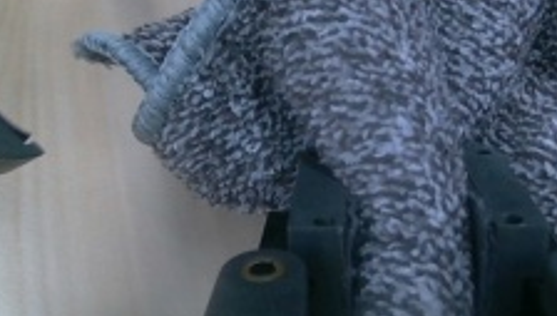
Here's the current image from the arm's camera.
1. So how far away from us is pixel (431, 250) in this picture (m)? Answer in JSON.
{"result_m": 0.074}
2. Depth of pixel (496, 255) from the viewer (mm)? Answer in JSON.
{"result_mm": 70}
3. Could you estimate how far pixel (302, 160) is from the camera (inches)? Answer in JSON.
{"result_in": 3.5}
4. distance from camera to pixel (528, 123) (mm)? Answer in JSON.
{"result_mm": 91}
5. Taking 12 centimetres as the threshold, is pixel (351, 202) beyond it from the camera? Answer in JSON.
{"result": false}
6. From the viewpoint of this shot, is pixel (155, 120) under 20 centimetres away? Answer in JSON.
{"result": true}
